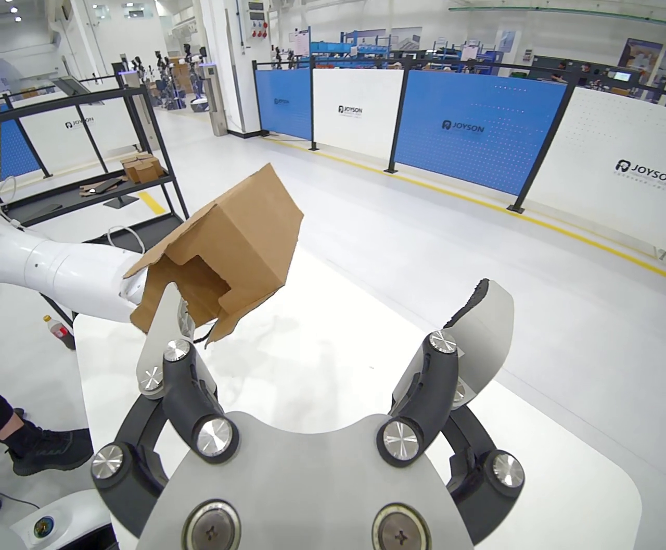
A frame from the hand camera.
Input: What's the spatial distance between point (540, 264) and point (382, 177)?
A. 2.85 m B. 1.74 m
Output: B
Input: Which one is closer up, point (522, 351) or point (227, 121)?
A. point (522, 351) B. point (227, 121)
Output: A
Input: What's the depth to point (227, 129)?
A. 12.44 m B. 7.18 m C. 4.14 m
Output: C
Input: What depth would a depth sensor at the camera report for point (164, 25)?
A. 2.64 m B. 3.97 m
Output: B
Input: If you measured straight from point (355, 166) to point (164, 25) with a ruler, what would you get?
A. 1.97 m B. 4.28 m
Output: B
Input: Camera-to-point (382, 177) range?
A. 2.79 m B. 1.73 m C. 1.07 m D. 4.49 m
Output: A
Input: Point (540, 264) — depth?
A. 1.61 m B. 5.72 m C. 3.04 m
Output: A
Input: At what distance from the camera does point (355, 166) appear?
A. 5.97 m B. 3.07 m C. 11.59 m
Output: B
